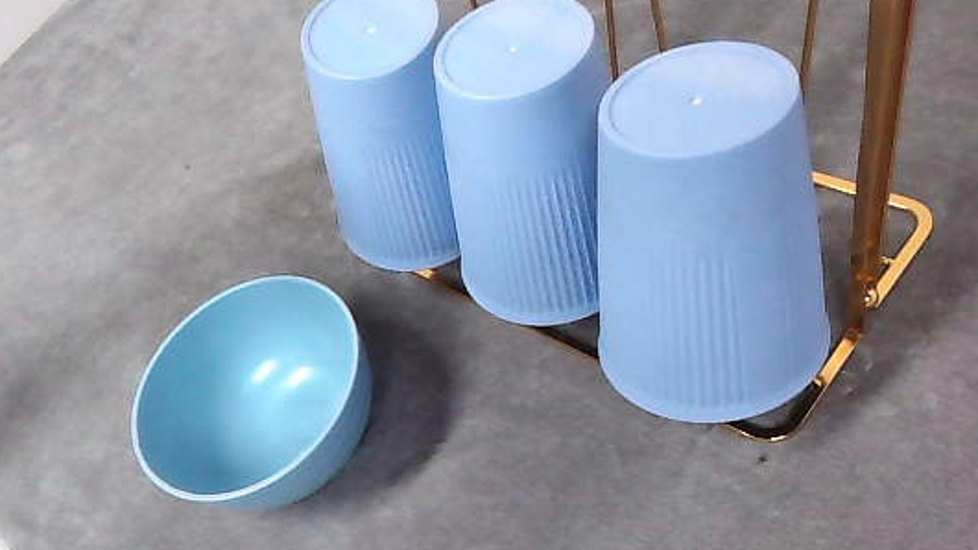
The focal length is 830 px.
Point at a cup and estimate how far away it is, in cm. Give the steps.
Location: (713, 299)
Edges: (711, 43), (716, 421)
Size in the image = sqrt((716 - 711)^2 + (421 - 43)^2) = 378 px
Actual size: about 12.3 cm
Depth = focal length * actual size / size in the image = 830 * 12.3 / 378 = 27.0 cm
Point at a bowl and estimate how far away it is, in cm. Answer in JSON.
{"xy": [253, 395], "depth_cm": 43.6}
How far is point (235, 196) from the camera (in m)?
0.551
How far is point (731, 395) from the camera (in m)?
0.285
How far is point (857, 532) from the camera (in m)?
0.304
